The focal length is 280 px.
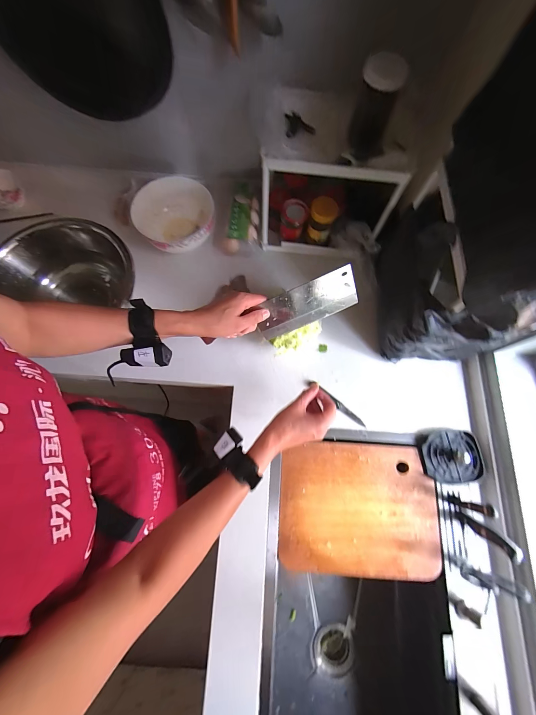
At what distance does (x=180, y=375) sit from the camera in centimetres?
65.8

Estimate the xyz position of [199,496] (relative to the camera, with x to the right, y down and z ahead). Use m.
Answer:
(-0.100, 0.204, 0.405)

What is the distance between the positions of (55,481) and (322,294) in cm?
42.2

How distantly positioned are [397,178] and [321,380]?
1.449ft

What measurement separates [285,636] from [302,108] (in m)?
1.255

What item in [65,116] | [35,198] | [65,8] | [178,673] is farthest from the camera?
[178,673]

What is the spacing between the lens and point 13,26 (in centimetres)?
56.1

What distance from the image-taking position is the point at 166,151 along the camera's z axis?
2.453 feet

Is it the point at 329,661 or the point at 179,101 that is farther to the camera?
the point at 329,661

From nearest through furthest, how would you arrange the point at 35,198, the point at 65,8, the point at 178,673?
the point at 65,8 → the point at 35,198 → the point at 178,673

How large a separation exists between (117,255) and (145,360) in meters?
0.408

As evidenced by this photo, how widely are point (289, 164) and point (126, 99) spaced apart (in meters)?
0.439

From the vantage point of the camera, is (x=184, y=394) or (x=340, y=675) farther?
(x=184, y=394)

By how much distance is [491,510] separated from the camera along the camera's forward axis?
509 mm

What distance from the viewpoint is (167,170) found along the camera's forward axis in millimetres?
798

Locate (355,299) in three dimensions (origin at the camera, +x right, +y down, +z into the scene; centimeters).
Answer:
(15.7, -10.3, 49.5)

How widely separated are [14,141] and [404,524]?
1.388 metres

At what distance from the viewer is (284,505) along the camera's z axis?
61.2cm

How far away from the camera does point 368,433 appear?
2.142 feet

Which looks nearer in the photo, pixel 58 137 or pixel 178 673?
pixel 58 137

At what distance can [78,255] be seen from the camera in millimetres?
680

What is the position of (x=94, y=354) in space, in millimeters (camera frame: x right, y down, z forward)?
(-396, -6, 631)

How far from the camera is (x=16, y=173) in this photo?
2.740 ft
